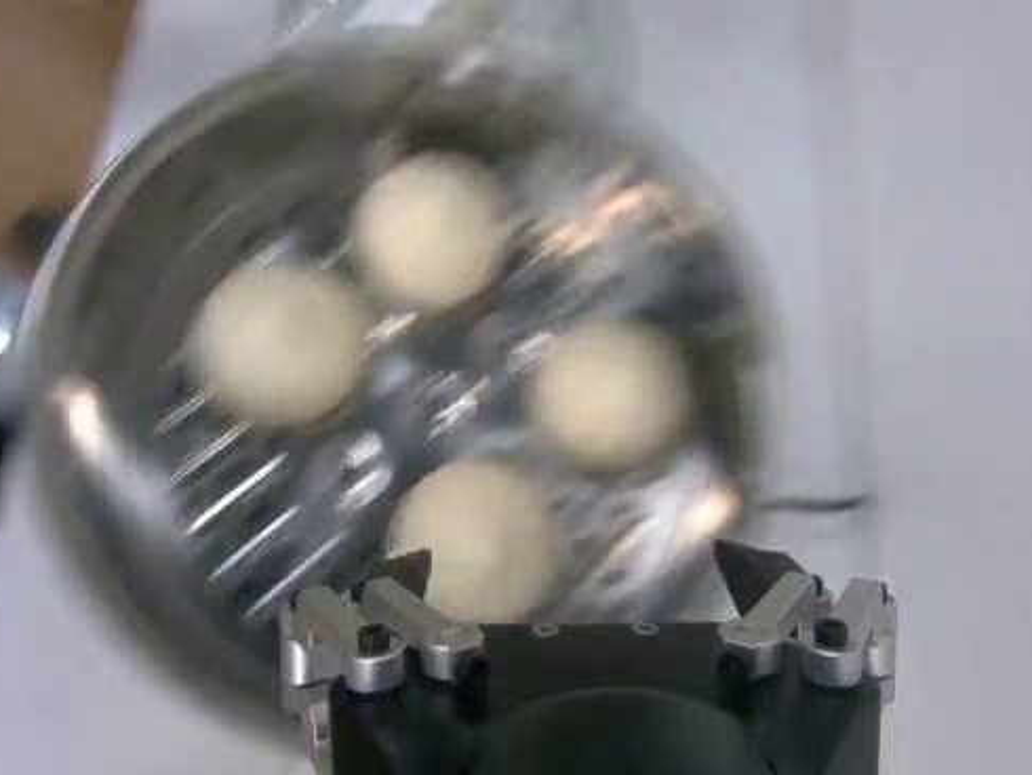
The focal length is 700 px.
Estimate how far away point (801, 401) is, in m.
0.558
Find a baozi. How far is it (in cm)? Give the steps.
Position in the image: (605, 392)
Opposite edges: (569, 454), (654, 333)
Size in the image = √((654 − 569)² + (454 − 333)²) = 148 px
Physical size ≈ 7.2 cm
Distance = focal length × physical size / size in the image = 700 × 7.2 / 148 = 34.1 cm
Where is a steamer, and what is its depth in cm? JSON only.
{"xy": [78, 424], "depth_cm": 27.3}
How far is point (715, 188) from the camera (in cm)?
60.0
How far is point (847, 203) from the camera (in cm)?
61.9
